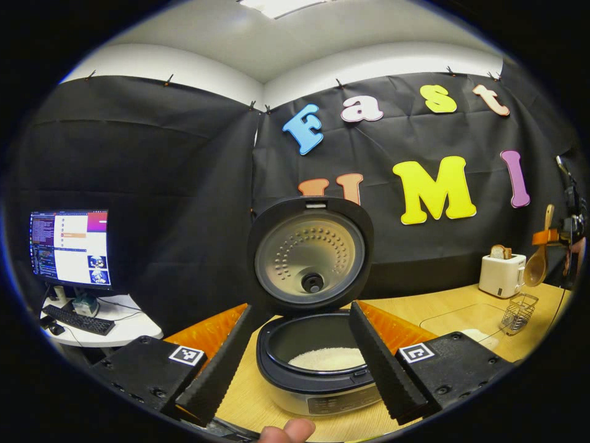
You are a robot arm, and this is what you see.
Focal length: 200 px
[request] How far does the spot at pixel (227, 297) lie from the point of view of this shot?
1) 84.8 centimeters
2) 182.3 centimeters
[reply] 1) 84.8 centimeters
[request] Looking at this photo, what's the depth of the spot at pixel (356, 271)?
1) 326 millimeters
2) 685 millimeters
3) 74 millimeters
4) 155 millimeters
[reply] 1) 326 millimeters
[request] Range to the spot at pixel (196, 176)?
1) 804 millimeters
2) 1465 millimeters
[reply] 1) 804 millimeters
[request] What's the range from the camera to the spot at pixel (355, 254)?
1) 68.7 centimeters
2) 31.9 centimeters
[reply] 2) 31.9 centimeters
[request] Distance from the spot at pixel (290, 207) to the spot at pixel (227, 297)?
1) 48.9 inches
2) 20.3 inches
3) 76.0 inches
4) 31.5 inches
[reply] 4) 31.5 inches
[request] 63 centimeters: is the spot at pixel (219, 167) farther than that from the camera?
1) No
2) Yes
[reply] 2) Yes
